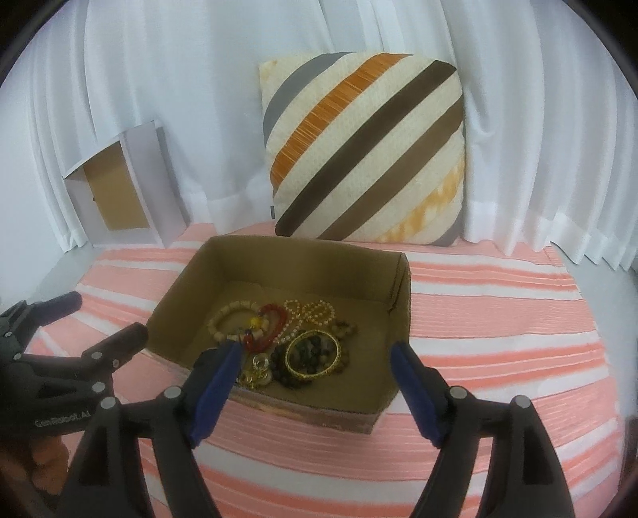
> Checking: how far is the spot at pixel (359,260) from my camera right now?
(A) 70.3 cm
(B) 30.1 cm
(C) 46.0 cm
(B)
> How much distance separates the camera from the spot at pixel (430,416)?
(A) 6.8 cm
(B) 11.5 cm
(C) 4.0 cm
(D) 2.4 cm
(A)
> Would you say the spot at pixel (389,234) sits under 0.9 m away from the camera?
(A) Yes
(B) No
(A)
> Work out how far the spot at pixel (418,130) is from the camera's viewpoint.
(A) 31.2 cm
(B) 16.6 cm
(A)
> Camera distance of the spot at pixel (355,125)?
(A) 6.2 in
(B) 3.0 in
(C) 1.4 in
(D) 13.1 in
(D)
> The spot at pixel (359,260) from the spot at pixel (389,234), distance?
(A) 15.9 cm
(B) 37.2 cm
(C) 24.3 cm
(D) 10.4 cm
(A)
